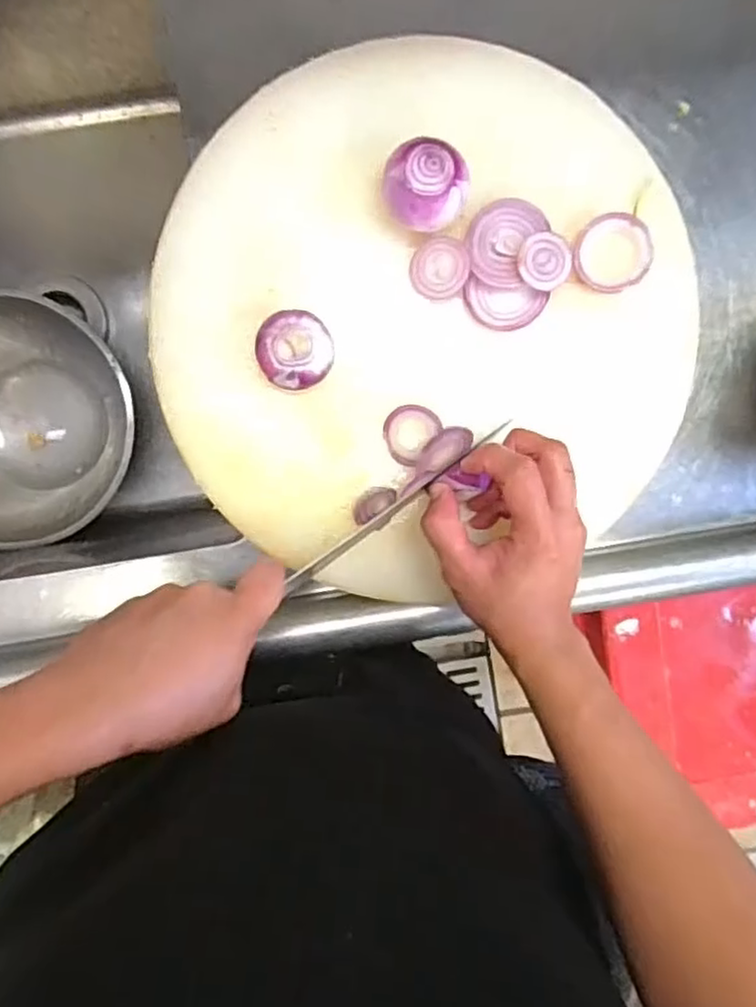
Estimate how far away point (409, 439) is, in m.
0.47
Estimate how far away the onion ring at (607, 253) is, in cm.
44.5
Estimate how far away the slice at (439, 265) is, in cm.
44.9
